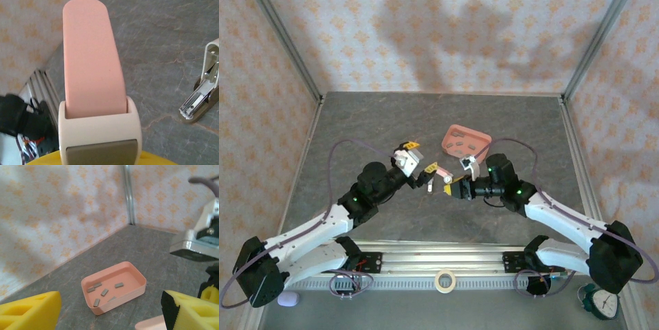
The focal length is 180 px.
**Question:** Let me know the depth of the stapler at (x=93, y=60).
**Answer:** 2.8 inches.

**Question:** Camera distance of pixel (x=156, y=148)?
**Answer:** 9.9 inches.

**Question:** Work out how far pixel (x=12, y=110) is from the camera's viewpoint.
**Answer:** 14.3 inches.

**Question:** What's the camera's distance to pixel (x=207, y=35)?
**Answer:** 11.0 inches.

